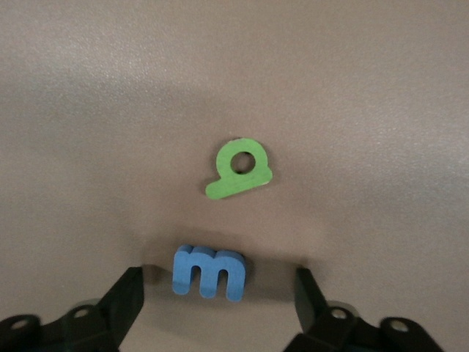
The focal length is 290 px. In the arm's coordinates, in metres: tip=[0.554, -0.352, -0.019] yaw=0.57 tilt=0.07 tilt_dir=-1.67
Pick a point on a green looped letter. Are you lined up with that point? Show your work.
Green looped letter: at (239, 169)
Going straight down, the gripper lands at: (219, 286)
Error right in the picture: about 0.014 m
Error up in the picture: about 0.070 m
Picture right, in the arm's axes = (cos(yaw), sin(yaw)) = (cos(0.57), sin(0.57)) = (0.842, 0.540)
Picture up, in the arm's axes = (-sin(yaw), cos(yaw)) = (-0.540, 0.842)
Move = error right * picture right + error up * picture up = 0.014 * (0.842, 0.540) + 0.070 * (-0.540, 0.842) = (-0.026, 0.067) m
New position = tip + move = (0.554, -0.352) + (-0.026, 0.067) = (0.528, -0.285) m
Length of the move = sqrt((-0.026)^2 + 0.067^2) = 0.072 m
Lined up (within 0.02 m)? 0.072 >= 0.02, so no
